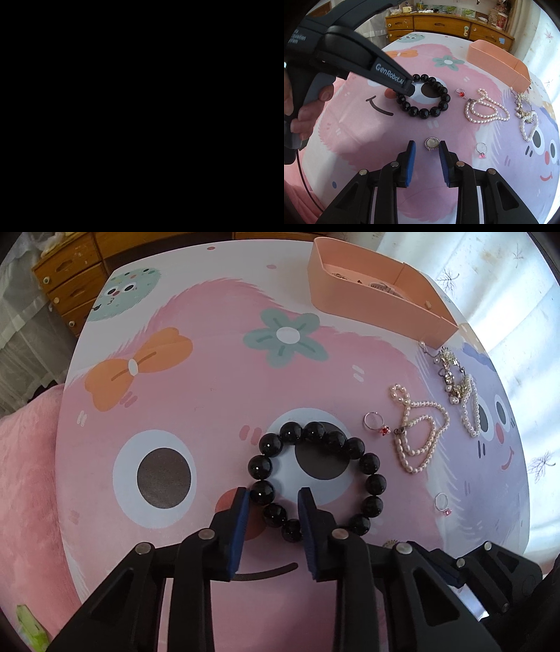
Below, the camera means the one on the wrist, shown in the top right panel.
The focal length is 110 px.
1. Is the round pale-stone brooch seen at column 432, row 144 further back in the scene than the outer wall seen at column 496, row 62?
No
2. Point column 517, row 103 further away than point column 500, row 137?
Yes
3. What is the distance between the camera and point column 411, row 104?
16.9 cm
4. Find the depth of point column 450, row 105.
16.6 cm
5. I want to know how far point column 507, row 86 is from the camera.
19.6 cm
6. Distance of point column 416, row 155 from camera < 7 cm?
No
